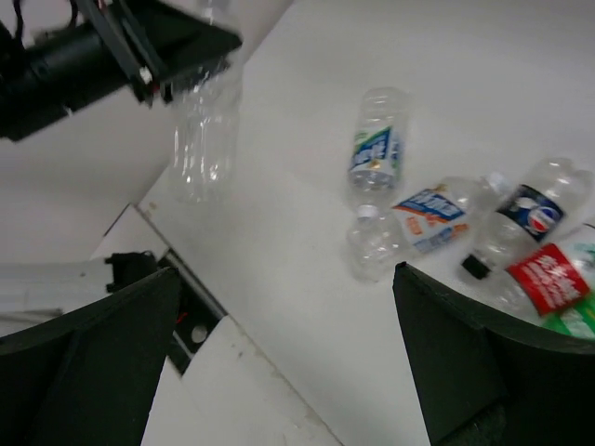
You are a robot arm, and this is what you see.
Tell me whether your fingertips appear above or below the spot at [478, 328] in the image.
above
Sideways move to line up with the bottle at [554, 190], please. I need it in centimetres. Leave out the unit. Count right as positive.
27.2
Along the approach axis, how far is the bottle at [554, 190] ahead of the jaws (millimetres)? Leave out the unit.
189
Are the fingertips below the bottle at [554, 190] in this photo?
yes
